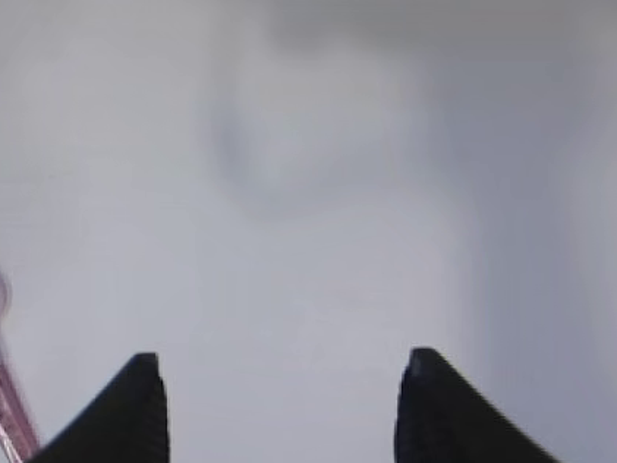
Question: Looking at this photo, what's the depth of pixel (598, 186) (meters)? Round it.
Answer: About 0.31 m.

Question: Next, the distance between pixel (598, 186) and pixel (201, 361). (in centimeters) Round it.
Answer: Estimated: 19 cm.

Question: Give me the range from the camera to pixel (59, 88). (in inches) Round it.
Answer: Maybe 13 in.

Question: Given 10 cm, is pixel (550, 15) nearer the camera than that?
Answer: No

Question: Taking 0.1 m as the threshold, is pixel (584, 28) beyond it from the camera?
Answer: Yes

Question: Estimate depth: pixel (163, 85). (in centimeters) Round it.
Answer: Around 32 cm.

